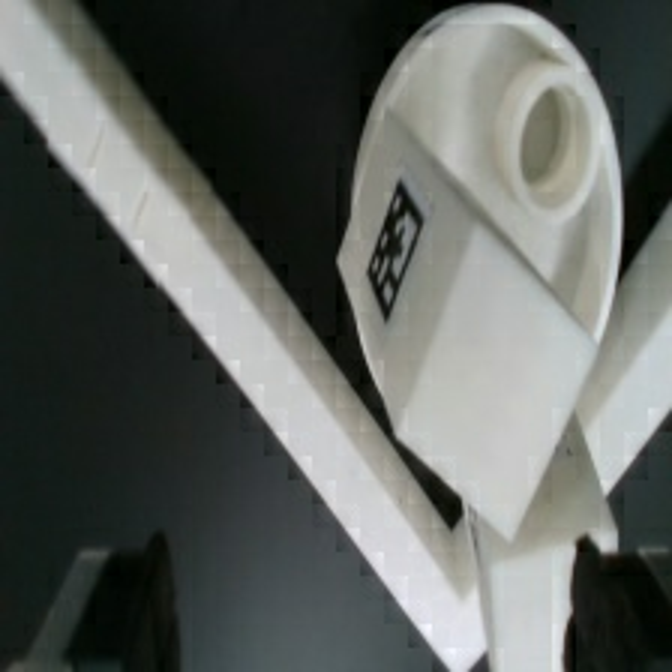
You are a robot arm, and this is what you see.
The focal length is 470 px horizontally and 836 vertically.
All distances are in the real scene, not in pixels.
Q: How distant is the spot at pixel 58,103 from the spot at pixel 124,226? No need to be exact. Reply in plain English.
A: Just about 0.03m.
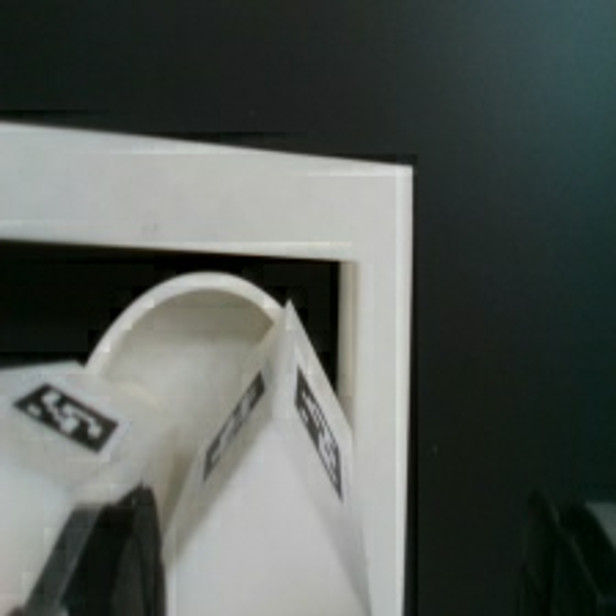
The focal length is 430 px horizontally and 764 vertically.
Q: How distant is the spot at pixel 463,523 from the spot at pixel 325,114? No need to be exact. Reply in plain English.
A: Just about 0.12m.
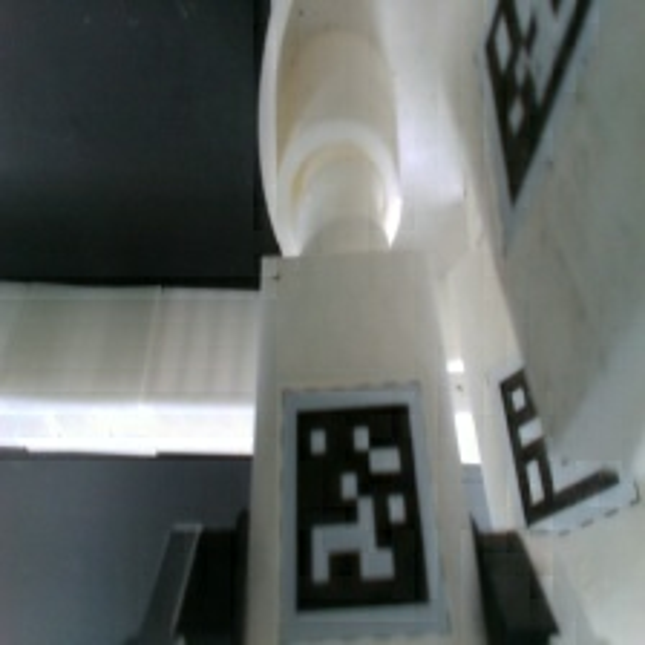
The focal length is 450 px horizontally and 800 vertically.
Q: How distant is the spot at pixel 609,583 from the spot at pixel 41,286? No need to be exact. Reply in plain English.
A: Just about 0.19m.
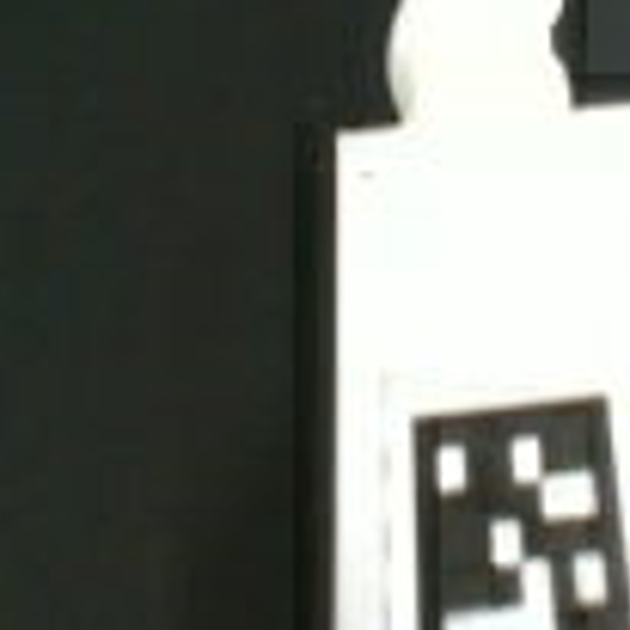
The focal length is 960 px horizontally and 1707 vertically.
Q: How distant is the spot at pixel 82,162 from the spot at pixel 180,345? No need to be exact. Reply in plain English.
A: Just about 0.03m.
